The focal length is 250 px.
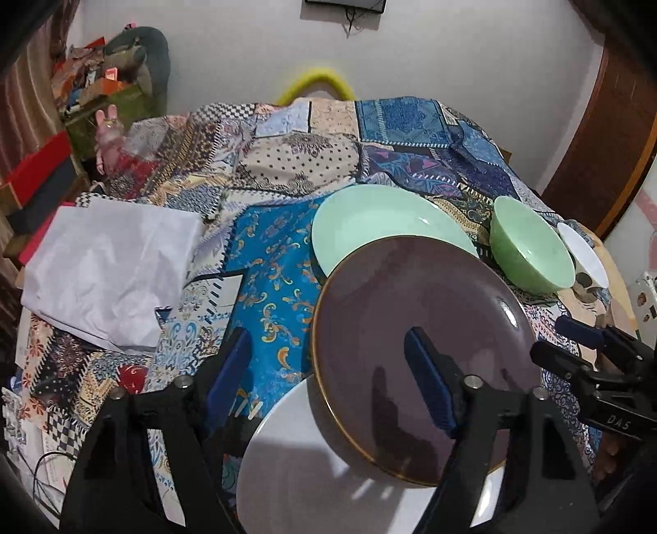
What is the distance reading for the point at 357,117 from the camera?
2.012ft

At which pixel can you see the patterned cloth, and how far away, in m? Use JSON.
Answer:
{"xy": [271, 263], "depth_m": 0.213}

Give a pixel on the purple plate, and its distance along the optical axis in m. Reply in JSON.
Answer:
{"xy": [369, 322], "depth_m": 0.161}

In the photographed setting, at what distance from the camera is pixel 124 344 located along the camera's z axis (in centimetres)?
28.4

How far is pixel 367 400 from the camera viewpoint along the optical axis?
12.6cm

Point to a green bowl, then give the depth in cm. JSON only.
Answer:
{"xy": [530, 251], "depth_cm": 26.9}

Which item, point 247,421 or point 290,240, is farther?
point 290,240

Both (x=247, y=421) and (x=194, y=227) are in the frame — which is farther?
(x=194, y=227)

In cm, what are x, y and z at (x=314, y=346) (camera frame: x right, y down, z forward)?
(-0.8, 4.3, 13.1)

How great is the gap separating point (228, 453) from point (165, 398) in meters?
0.095

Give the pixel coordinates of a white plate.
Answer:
[312, 485]

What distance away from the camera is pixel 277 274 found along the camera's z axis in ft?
0.666

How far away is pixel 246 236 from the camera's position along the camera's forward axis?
277 mm

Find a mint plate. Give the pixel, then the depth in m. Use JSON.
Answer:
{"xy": [370, 222], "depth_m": 0.267}

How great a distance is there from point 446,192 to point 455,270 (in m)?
0.207

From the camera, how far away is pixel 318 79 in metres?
1.113

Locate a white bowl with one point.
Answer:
(585,255)

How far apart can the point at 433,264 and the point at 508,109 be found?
1.909 meters

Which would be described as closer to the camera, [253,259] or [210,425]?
[210,425]

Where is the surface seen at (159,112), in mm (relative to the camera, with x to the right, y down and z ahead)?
(-1004, -903, 1027)

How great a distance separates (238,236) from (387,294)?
188 millimetres

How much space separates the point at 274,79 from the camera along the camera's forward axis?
42.71 inches

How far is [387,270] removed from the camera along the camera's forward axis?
0.608 ft
